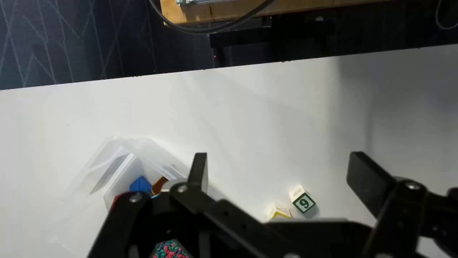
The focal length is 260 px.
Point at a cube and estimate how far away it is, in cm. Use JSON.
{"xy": [302, 201], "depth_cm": 45.2}
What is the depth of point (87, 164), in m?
0.402
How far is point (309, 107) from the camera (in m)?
0.436
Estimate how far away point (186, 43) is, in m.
1.385
